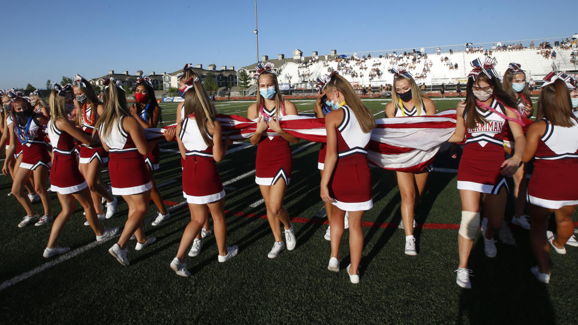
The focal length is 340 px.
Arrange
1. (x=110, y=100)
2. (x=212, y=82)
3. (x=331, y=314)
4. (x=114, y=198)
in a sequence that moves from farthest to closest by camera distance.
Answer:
1. (x=212, y=82)
2. (x=114, y=198)
3. (x=110, y=100)
4. (x=331, y=314)

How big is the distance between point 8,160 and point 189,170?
3.80 m

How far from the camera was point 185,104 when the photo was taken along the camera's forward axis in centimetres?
313

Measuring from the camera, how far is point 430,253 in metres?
3.74

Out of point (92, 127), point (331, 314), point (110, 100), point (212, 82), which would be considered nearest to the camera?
point (331, 314)

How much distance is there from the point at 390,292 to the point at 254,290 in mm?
1236

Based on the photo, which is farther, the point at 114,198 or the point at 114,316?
the point at 114,198

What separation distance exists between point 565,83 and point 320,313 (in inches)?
112

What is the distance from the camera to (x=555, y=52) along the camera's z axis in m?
39.0

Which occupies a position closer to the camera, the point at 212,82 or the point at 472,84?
the point at 472,84

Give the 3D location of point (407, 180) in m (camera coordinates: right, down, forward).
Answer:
(1.34, 0.20, 3.85)

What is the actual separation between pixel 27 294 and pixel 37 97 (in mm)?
4439

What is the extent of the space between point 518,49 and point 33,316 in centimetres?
5224

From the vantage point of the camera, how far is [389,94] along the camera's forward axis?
31547mm

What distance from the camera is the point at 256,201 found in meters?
5.67

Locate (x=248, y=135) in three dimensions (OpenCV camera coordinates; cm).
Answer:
(-46, -31, 381)

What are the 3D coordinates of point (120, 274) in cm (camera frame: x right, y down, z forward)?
(-174, 115, 349)

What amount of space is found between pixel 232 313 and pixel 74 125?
286 cm

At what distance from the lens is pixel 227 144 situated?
3.42 m

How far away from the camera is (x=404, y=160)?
3682 millimetres

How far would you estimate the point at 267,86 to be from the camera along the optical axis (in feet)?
11.8

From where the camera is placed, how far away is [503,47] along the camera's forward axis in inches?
1713

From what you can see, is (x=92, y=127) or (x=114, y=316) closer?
(x=114, y=316)
